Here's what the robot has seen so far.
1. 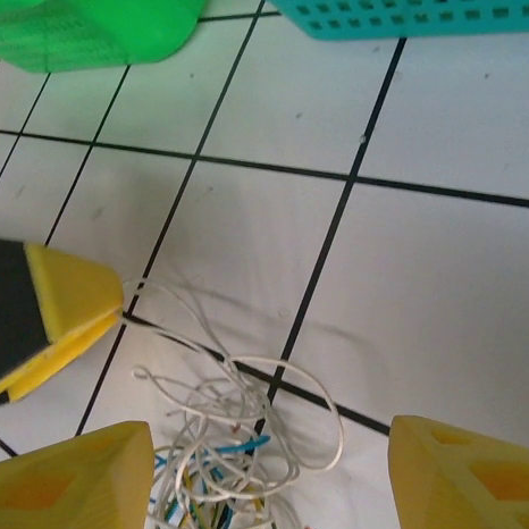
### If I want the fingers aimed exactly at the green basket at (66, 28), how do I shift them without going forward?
12.1cm to the left / 8.7cm up

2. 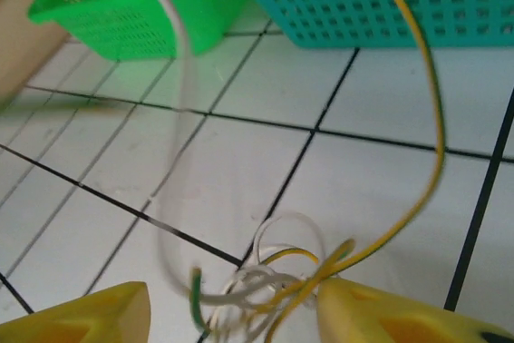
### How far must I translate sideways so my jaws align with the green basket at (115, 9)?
9.2cm to the left

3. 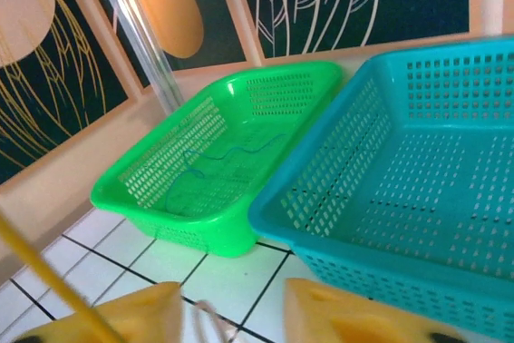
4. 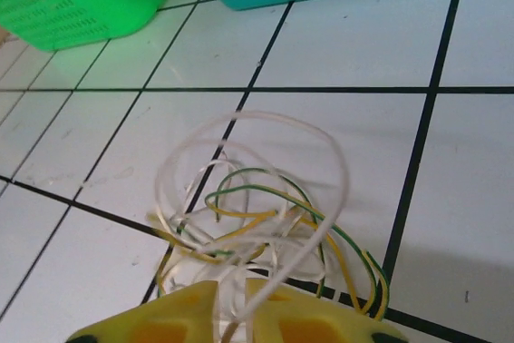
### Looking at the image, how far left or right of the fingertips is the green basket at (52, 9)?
15.8cm to the left

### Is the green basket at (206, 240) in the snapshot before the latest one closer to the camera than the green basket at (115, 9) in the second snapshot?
No

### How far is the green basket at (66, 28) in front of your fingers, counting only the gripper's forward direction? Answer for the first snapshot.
24.3cm

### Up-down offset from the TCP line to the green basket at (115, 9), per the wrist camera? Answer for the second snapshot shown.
5.8cm up

